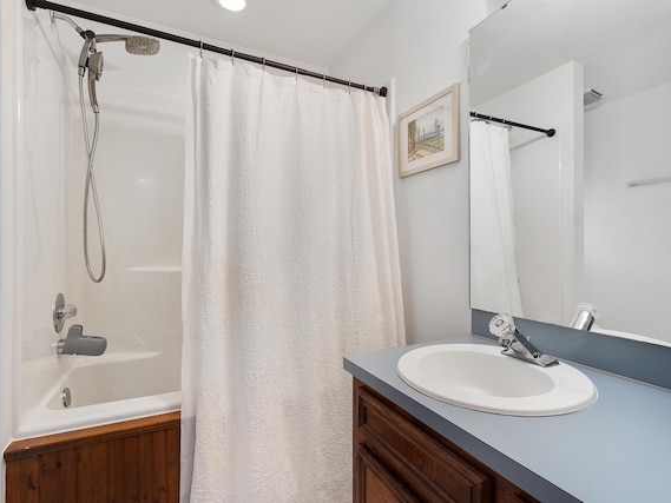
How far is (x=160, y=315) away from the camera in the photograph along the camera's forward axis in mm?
2088

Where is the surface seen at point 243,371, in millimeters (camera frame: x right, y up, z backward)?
(-341, -450, -1270)

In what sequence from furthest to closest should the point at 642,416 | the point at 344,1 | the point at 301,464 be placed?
1. the point at 344,1
2. the point at 301,464
3. the point at 642,416

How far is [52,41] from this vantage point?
1.50 metres

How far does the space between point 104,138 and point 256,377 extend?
1665mm

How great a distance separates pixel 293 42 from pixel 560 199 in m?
1.82

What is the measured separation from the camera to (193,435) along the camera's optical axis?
1.22 m

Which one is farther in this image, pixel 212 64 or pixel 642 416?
pixel 212 64

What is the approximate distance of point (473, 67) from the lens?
1.20 metres

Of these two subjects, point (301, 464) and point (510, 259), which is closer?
point (510, 259)

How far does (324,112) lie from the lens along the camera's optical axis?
148 centimetres

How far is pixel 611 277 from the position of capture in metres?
0.84

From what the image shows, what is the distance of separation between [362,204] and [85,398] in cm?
171

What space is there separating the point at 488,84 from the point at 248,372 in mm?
1369

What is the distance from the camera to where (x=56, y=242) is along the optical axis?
1572 millimetres

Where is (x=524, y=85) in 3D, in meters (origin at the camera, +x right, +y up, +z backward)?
(0.63, 0.55, -1.08)

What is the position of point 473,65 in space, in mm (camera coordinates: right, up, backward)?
(508, 684, -1204)

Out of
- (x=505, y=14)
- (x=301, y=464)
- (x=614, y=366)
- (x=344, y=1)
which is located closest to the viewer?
(x=614, y=366)

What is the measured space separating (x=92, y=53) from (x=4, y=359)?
4.33 ft

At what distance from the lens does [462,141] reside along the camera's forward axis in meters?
1.28

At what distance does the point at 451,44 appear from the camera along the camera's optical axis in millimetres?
1312

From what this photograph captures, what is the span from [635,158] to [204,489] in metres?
1.64

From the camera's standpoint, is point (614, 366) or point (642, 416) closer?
point (642, 416)
